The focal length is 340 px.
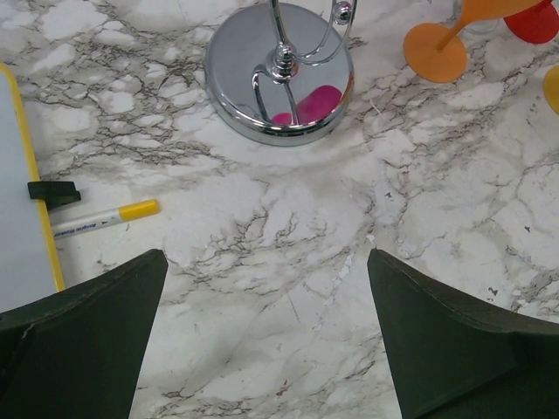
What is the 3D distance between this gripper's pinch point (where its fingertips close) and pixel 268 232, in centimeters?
16.0

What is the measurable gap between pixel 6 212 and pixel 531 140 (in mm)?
495

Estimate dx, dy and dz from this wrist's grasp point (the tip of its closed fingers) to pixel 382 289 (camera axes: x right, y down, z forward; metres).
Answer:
(0.045, 0.010, -0.019)

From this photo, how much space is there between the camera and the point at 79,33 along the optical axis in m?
0.321

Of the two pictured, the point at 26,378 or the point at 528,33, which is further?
the point at 528,33

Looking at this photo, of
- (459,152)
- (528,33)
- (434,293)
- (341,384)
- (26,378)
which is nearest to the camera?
(26,378)

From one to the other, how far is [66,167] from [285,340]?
0.791 feet

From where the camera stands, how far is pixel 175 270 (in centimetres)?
29.0

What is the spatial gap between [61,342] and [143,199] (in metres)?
0.234

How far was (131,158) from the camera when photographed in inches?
11.97

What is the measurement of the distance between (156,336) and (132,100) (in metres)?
0.211

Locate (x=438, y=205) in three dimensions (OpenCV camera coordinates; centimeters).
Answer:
(15.6, -0.8, 34.0)

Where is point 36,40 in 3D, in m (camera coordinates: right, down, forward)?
(-0.228, -0.160, 0.313)

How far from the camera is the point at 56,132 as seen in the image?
29.9 cm

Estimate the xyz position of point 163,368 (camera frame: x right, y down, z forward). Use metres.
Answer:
(-0.096, 0.125, 0.274)

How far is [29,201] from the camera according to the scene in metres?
0.254

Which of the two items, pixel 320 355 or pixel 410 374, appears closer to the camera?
pixel 410 374

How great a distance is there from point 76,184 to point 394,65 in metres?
0.335

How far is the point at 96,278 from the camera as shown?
10.8 cm

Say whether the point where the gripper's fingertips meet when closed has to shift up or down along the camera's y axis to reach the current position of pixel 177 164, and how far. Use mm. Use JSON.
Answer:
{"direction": "up", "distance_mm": 63}

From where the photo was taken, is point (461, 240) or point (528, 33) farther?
point (528, 33)

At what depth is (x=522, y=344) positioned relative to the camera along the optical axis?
55 millimetres

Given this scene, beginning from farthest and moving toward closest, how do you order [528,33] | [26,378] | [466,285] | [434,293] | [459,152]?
[528,33]
[459,152]
[466,285]
[434,293]
[26,378]

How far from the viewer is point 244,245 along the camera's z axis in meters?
0.303

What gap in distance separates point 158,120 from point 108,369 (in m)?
0.260

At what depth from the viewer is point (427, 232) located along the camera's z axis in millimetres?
332

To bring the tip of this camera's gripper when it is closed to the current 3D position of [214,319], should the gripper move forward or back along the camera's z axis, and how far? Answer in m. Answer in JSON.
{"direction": "forward", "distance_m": 0.138}
